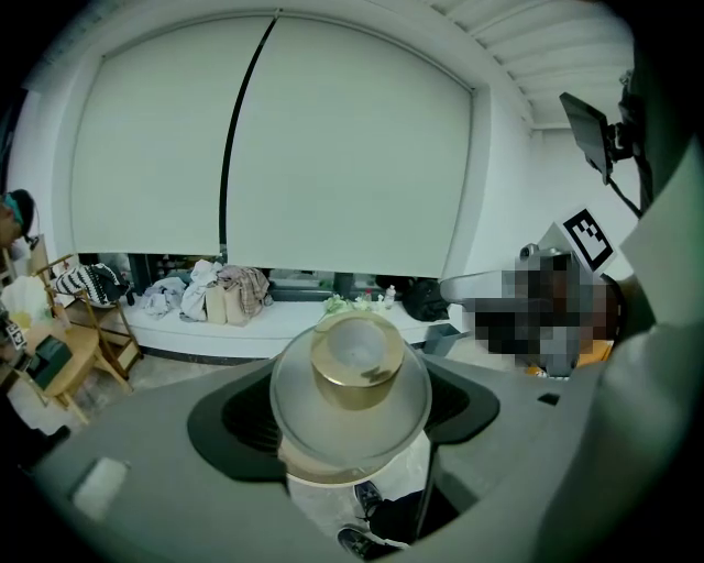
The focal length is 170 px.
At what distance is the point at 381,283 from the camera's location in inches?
67.24

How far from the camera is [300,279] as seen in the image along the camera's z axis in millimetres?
1563

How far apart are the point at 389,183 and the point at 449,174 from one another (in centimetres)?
57.9

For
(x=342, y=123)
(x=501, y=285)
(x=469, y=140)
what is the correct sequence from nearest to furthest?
1. (x=501, y=285)
2. (x=342, y=123)
3. (x=469, y=140)

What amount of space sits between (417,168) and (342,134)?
575 mm

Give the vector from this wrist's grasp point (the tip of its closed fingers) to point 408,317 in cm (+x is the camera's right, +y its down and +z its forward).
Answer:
(46.8, 27.4, 121.5)

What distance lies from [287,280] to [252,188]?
0.853 metres

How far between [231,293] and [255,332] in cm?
30.4

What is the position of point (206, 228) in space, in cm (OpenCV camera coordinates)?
(-88.2, -30.4, 80.0)

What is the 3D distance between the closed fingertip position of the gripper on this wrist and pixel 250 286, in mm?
995

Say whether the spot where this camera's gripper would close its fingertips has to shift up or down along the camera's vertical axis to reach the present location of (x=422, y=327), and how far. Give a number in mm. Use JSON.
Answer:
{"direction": "down", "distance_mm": 363}

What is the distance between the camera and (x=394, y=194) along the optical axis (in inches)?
41.81

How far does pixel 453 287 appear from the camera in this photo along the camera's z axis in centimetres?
15.0

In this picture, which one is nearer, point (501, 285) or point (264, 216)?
point (501, 285)

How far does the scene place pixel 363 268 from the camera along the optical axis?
3.976 feet

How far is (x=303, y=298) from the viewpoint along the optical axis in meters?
1.277

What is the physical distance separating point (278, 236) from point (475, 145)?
180.7 cm

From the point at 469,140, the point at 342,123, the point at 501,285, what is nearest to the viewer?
the point at 501,285

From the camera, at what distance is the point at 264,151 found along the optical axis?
0.750 meters

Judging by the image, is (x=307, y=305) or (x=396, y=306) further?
(x=396, y=306)

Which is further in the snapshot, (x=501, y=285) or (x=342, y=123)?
(x=342, y=123)

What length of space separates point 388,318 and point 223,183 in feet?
4.733

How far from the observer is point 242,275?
0.877m

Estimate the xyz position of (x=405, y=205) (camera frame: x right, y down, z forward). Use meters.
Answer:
(0.388, -0.529, 1.115)

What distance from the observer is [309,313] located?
3.755 feet

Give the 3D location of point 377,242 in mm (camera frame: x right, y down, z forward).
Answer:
(188, -255, 1165)

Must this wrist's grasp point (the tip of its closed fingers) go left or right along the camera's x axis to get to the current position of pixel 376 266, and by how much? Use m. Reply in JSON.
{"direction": "right", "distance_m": 0.181}
